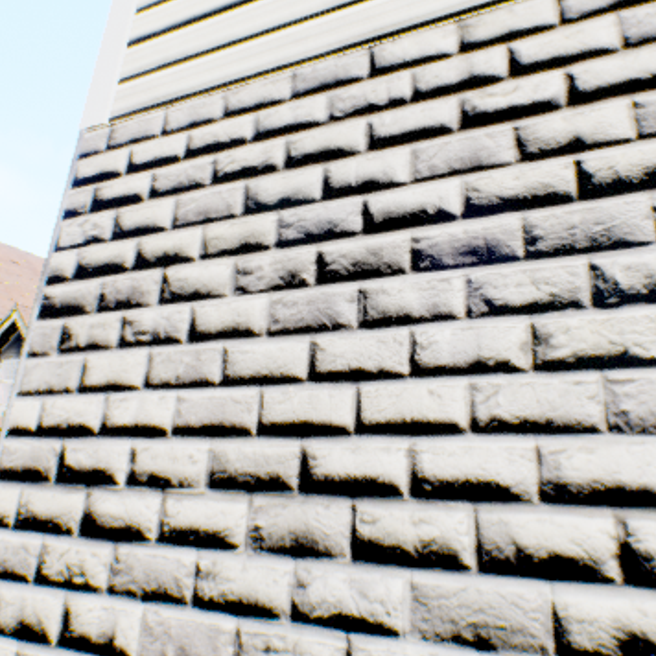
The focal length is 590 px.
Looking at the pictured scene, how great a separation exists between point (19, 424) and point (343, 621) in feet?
3.81

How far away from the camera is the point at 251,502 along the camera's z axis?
4.65ft

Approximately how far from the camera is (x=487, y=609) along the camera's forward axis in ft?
3.68

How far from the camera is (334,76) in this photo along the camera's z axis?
1605 mm

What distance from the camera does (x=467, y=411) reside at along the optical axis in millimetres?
1211

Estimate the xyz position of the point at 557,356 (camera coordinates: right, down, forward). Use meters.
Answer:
(0.45, 0.05, 1.14)

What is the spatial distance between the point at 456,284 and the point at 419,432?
0.32 meters

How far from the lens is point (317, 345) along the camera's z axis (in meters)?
1.42

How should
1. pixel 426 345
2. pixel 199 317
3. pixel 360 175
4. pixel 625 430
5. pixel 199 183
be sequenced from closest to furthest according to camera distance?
pixel 625 430 → pixel 426 345 → pixel 360 175 → pixel 199 317 → pixel 199 183

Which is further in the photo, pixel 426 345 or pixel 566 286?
pixel 426 345

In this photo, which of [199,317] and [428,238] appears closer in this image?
[428,238]

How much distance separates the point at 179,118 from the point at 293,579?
4.56ft

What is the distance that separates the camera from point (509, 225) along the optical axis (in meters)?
1.25

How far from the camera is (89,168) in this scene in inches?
81.1

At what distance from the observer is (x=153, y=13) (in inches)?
84.0

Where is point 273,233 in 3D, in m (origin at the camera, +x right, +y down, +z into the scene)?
(-0.14, -0.26, 1.58)

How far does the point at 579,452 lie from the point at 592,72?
82 cm

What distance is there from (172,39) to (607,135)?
158 centimetres

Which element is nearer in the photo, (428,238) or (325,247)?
(428,238)

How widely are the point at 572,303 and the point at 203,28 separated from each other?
1.59 m

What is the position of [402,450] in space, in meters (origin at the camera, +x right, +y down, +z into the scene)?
(0.16, 0.24, 1.26)

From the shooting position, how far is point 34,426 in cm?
185

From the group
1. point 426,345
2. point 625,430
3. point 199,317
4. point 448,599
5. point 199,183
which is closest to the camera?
point 625,430
